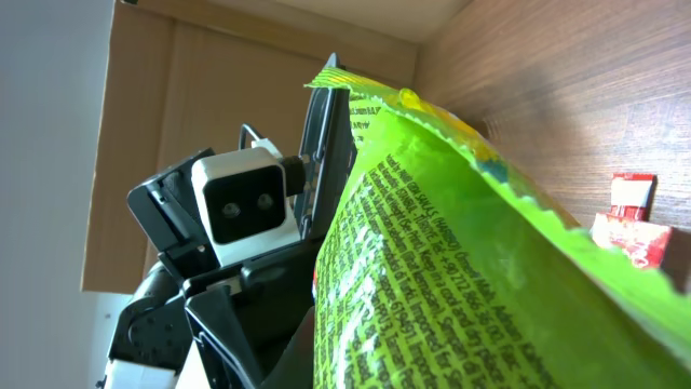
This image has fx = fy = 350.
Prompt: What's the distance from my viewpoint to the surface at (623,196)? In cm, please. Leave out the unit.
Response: 34.3

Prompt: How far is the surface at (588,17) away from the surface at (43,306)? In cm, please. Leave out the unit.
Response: 286.4

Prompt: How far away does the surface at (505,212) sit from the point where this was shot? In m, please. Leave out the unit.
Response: 0.080

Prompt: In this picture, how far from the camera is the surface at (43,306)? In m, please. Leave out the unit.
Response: 2.117

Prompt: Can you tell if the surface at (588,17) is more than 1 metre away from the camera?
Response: No.

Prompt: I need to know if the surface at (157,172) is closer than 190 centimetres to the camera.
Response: Yes.

